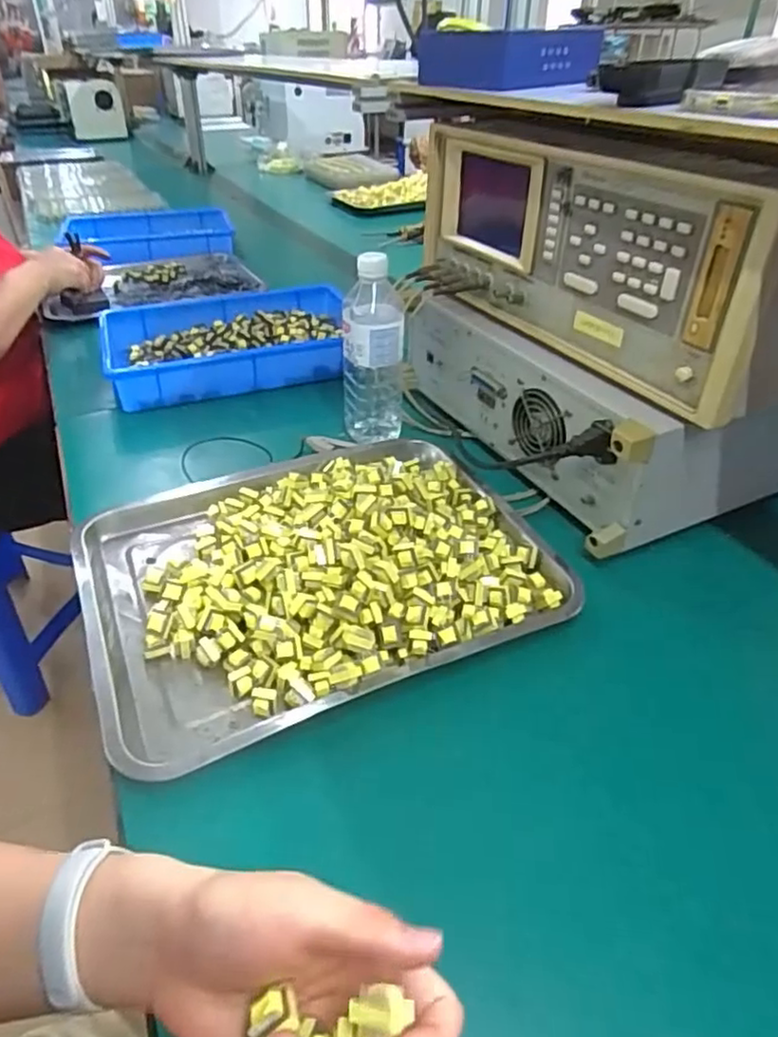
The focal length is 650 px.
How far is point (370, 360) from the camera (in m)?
0.697
